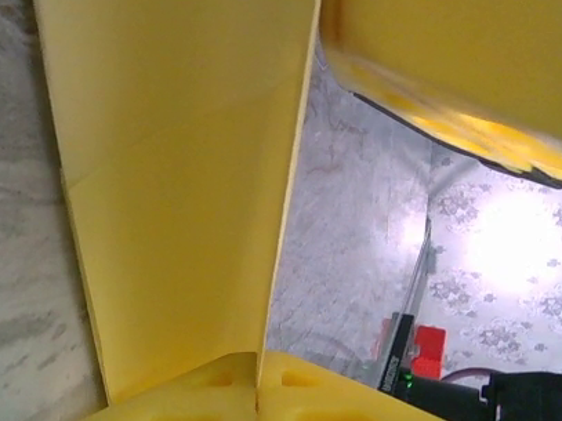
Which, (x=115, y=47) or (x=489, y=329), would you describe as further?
(x=489, y=329)

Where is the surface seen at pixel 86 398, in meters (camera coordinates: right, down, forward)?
(-0.029, 0.028, 0.080)

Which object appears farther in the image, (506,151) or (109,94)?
(506,151)

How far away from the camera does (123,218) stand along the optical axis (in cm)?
7.2

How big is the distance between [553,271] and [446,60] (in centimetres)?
69.7

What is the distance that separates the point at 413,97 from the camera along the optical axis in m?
0.08

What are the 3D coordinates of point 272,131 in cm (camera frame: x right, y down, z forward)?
(-0.1, -1.0, 7.1)

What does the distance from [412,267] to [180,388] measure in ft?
1.52

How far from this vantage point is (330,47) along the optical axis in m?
0.07

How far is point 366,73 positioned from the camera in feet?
0.26

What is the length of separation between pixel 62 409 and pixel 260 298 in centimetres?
3.2

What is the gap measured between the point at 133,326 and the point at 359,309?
22.3 cm

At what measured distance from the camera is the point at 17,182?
2.45 inches

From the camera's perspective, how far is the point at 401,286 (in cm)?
45.4

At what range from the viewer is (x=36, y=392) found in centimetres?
7.0

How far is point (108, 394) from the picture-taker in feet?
0.27

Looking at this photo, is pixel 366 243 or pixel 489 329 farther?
pixel 489 329
